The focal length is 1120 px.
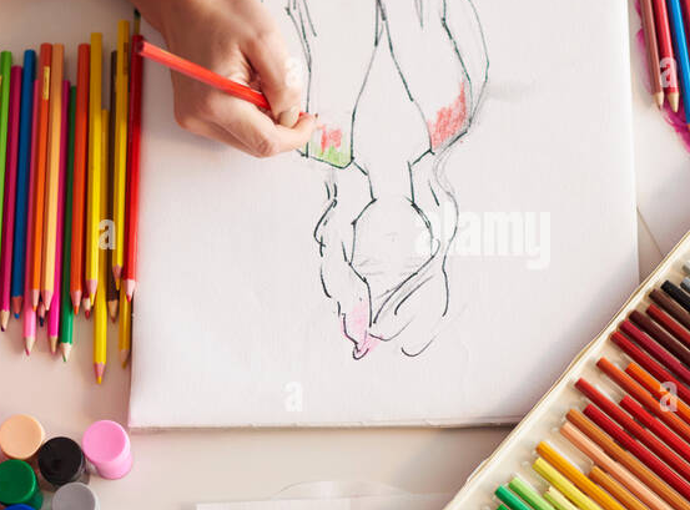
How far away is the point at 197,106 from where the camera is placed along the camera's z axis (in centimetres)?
82

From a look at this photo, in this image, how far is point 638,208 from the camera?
79 cm

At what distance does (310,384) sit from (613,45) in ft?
1.10

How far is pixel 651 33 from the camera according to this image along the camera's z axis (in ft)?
2.70

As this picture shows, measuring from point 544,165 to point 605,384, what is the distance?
0.54 feet

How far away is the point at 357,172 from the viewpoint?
0.81 m

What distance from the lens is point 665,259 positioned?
756 mm

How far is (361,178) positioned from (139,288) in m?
0.17

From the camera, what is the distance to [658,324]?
739mm

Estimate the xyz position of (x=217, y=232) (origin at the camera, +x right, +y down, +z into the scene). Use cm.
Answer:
(-9, -2, 82)

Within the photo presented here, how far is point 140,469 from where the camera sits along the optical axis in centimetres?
78

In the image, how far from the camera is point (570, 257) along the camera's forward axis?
775mm

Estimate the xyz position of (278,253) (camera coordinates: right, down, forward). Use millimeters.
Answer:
(-45, 0, 803)

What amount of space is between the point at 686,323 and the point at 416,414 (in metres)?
0.20

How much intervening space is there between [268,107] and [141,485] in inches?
11.0

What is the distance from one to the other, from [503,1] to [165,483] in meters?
0.43

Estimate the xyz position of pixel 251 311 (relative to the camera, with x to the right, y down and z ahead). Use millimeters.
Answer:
(-64, 40, 793)

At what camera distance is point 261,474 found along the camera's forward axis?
2.51 feet
